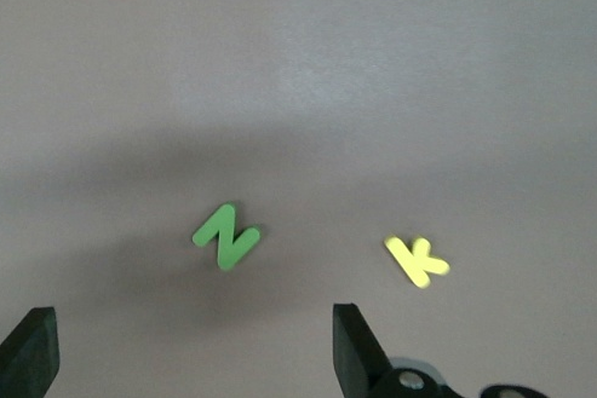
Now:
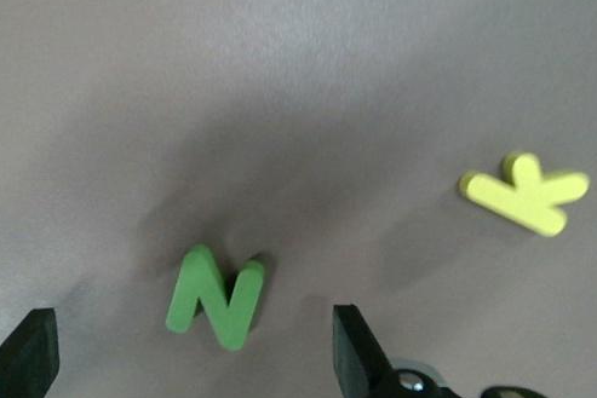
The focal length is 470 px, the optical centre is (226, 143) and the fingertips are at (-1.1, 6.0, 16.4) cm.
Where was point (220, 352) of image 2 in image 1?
[213, 268]
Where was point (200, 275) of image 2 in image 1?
[226, 219]
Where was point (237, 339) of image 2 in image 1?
[229, 263]
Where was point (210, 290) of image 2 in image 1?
[227, 230]
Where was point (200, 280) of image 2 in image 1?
[224, 222]
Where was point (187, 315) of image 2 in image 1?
[207, 237]
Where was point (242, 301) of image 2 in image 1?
[243, 243]
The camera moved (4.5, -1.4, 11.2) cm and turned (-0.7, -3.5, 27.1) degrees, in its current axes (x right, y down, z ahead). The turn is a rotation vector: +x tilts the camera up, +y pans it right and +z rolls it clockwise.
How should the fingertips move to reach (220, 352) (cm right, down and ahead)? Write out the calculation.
Same point in image 1: (213, 268)
Lens distortion: small
Without the rotation = (213, 268) rotated by (0.7, 3.5, -27.1) degrees = (298, 248)
Shift in y = 248 - 352 = -104 px
Pixels from centre = 248 - 143 = 105 px
Depth = (focal length · move down - pixels from centre · move ahead) / shift = (470 · (-1.4) - 105 · 11.2) / (-104) = (-658 - 1176) / (-104) = -1834 / (-104) = 17.6 cm
Right of the camera = (x - centre x) · depth / focal length = (220 - 226) · 17.6 / 470 = -0.2 cm
Down from the camera = (y - centre y) · depth / focal length = (352 - 143) · 17.6 / 470 = 7.8 cm
From the fingertips = (right, down, depth) - fingertips = (-0.2, 7.8, 17.6) - (-1.1, 6.0, 16.4) = (0.9, 1.8, 1.2) cm
Between the fingers? no
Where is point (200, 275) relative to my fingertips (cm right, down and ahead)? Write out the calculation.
Same point in image 1: (226, 219)
Lens distortion: small
Without the rotation = (226, 219) rotated by (0.7, 3.5, -27.1) degrees = (287, 199)
Shift in x = 287 - 200 = 87 px
Pixels from centre = 287 - 226 = 61 px
Depth = (focal length · move right - pixels from centre · move ahead) / shift = (470 · 4.5 - 61 · 11.2) / 87 = (2115 - 683.2) / 87 = 1431.8 / 87 = 16.5 cm
Right of the camera = (x - centre x) · depth / focal length = (200 - 226) · 16.5 / 470 = -0.9 cm
Down from the camera = (y - centre y) · depth / focal length = (275 - 143) · 16.5 / 470 = 4.6 cm
From the fingertips = (right, down, depth) - fingertips = (-0.9, 4.6, 16.5) - (-1.1, 6.0, 16.4) = (0.2, -1.4, 0.1) cm
Between the fingers? maybe
